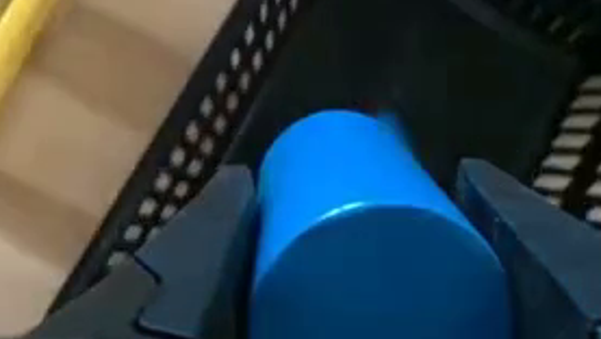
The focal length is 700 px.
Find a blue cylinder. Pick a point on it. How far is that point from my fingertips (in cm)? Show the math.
Where the fingertips would meet: at (350, 196), depth ≈ 10.9 cm
Blue cylinder: at (380, 268), depth ≈ 7.6 cm
Ahead = object depth - fingertip depth = 7.6 - 10.9 = -3.3 cm
Right of the fingertips ≈ 0.0 cm
Down from the fingertips ≈ 0.2 cm
Distance = √(ahead² + right² + down²) = √((-3.3)² + 0.0² + 0.2²) = 3.3 cm
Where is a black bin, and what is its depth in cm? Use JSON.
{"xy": [513, 74], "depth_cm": 22.3}
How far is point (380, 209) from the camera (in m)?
0.075
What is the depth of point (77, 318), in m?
0.062
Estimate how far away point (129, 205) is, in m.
0.155
